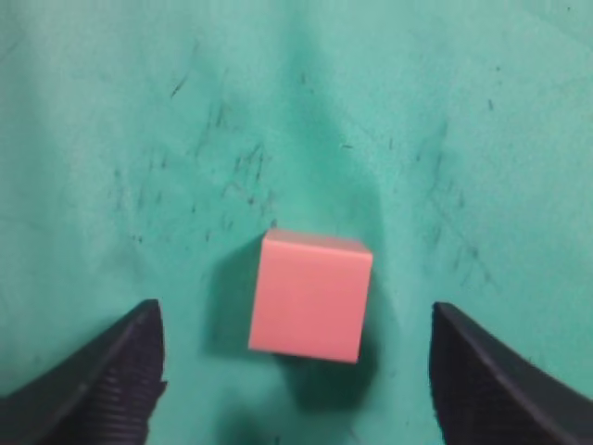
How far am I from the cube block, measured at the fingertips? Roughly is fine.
5 millimeters
